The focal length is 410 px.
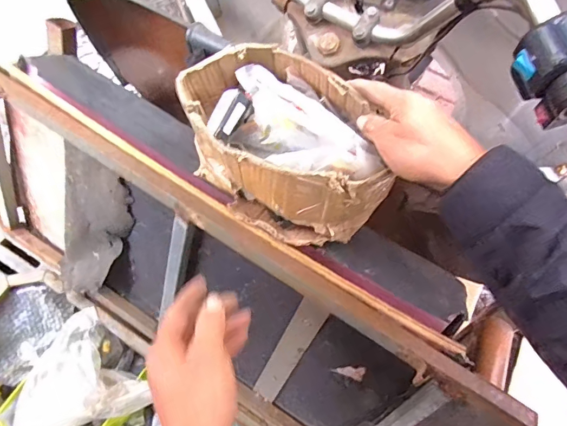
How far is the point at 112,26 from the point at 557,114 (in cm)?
63.7

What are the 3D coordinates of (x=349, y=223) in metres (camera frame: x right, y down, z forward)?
(0.073, 0.012, 0.458)

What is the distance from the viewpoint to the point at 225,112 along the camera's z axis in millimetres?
427

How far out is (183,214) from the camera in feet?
1.54

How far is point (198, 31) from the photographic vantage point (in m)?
0.56

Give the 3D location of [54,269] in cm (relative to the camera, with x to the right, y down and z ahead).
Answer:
(-39.3, 9.6, 70.5)

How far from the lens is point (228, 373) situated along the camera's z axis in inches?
12.88

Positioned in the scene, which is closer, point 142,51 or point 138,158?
point 138,158

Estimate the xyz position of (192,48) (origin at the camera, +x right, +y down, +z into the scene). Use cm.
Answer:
(-12.7, -23.0, 57.6)

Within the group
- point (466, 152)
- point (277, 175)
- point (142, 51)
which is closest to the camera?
point (466, 152)

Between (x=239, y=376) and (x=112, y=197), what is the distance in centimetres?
33.5

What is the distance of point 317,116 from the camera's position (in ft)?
1.42

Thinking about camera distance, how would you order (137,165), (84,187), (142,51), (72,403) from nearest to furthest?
(137,165) → (84,187) → (72,403) → (142,51)

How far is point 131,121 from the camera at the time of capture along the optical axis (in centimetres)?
55.4

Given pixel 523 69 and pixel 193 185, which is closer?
pixel 523 69

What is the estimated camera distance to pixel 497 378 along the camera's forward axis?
1.604 ft

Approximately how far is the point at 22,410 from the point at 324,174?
0.60 meters

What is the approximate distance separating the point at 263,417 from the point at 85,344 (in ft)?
0.99

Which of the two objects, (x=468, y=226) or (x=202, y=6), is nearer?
(x=468, y=226)

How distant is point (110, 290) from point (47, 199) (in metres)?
0.18

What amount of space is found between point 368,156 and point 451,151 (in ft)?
0.28

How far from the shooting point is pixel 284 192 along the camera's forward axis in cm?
41.7

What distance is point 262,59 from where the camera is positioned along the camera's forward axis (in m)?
0.47
